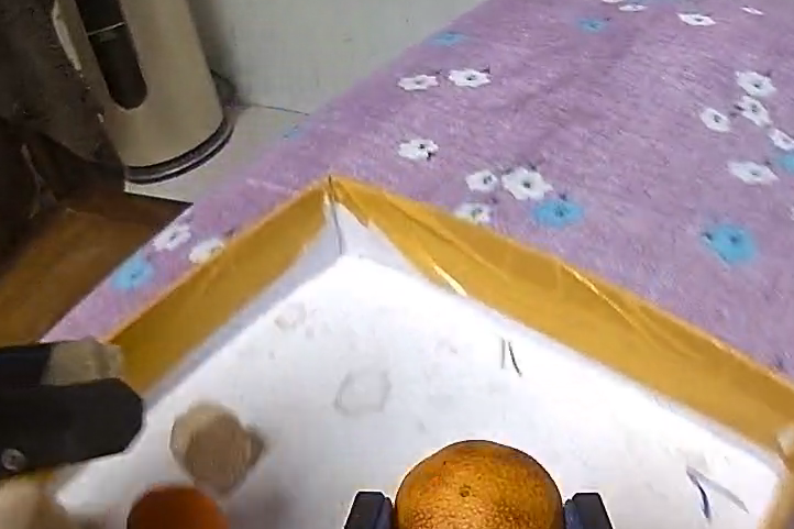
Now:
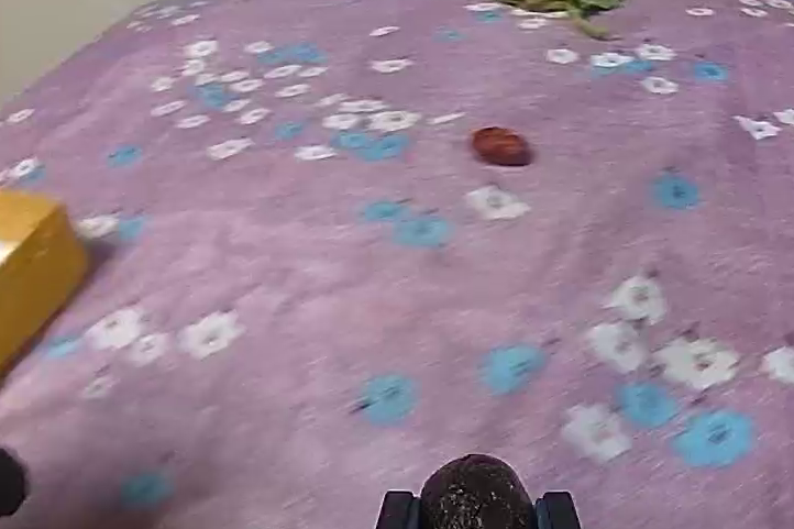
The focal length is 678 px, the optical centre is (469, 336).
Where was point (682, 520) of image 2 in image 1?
out of view
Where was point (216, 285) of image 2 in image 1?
out of view
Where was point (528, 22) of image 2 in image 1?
out of view
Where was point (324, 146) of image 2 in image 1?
out of view
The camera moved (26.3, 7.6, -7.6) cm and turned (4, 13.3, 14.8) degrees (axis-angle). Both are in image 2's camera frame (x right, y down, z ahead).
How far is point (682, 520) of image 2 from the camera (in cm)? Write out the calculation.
In image 1: out of view, so can't triangulate
Depth ≈ 18.3 cm
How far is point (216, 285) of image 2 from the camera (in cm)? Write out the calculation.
In image 1: out of view, so can't triangulate
Depth ≈ 27.8 cm
